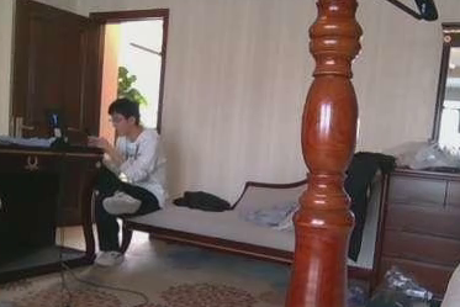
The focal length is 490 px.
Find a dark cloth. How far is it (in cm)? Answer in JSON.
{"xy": [201, 201], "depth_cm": 407.6}
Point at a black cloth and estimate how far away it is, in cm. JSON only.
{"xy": [109, 184], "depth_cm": 341.1}
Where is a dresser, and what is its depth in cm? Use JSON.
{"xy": [434, 213], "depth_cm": 306.2}
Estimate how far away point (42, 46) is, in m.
4.323
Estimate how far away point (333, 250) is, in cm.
68.6
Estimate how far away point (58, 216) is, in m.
3.309
